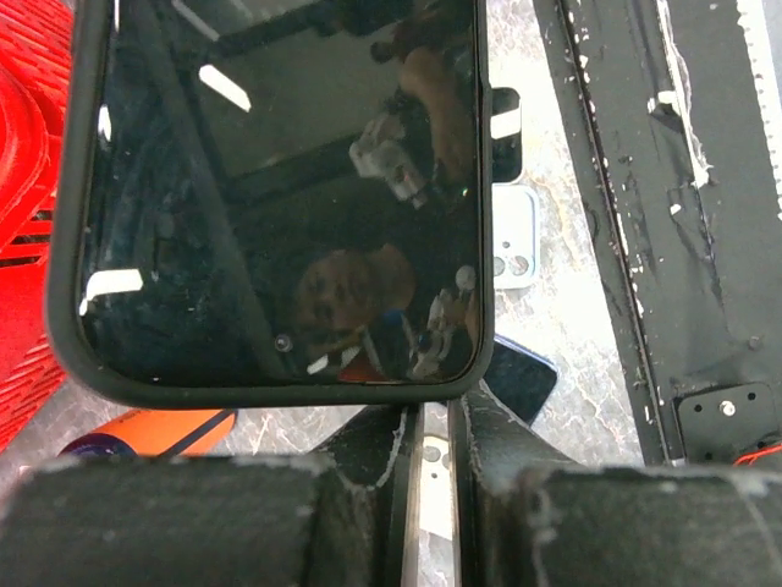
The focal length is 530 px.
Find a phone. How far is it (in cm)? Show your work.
Location: (271, 243)
Endpoints: (58, 204), (490, 204)
Apparent size = 490 - 58 = 432 px
True size ≈ 7.3 cm
Depth = focal length × true size / apparent size = 530 × 7.3 / 432 = 9.0 cm
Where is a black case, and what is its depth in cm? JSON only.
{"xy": [120, 388], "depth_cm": 8.1}
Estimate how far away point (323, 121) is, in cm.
9.5
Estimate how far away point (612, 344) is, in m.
0.411
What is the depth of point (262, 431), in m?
0.448
